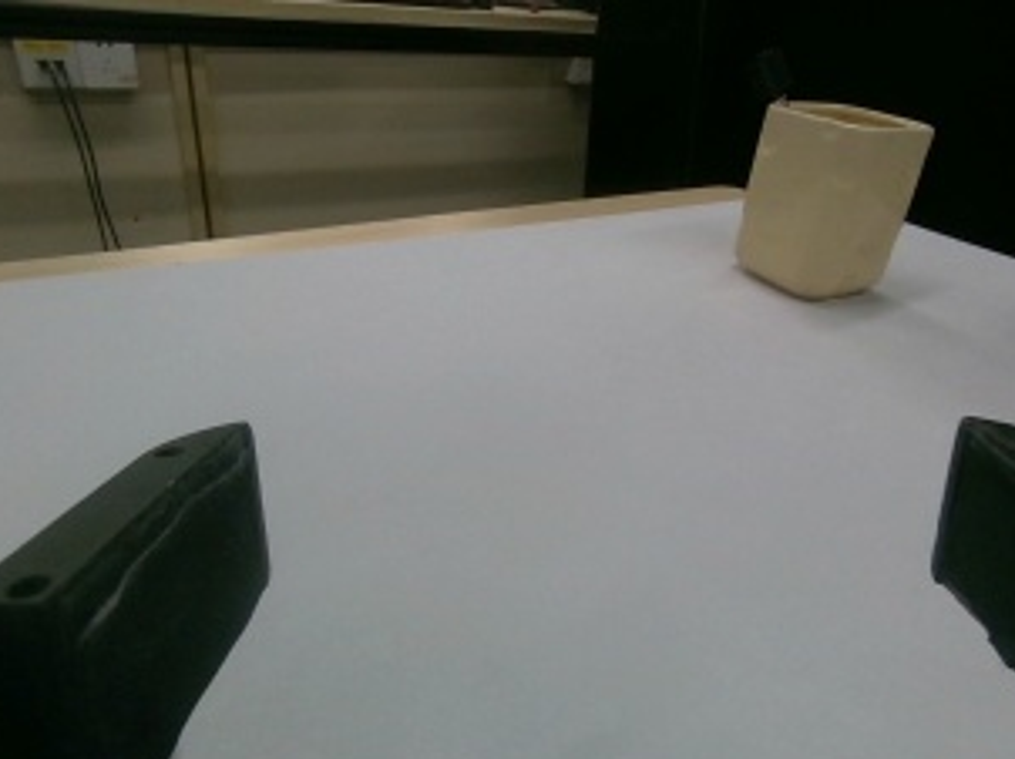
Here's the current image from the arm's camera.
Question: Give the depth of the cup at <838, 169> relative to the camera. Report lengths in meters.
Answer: Its depth is about 0.425 meters.

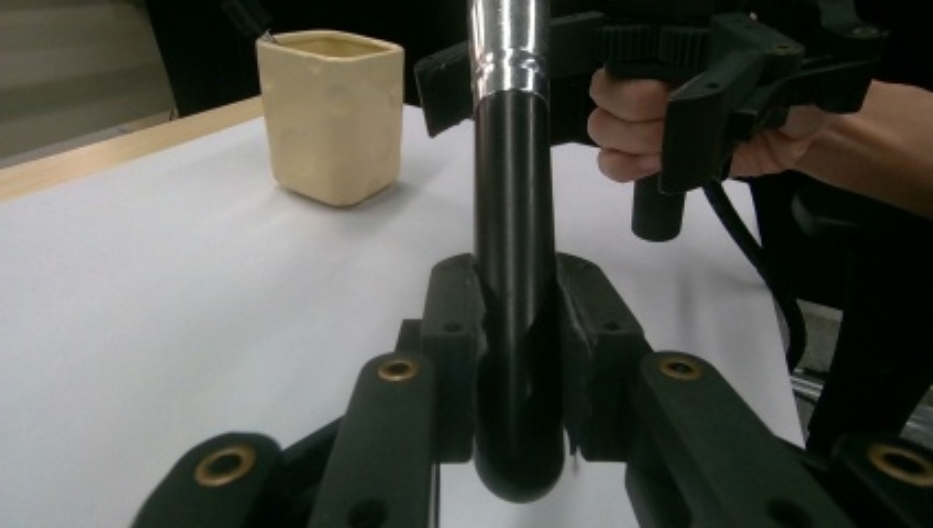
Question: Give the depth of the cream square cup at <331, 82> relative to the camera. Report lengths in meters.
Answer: Its depth is about 0.302 meters.

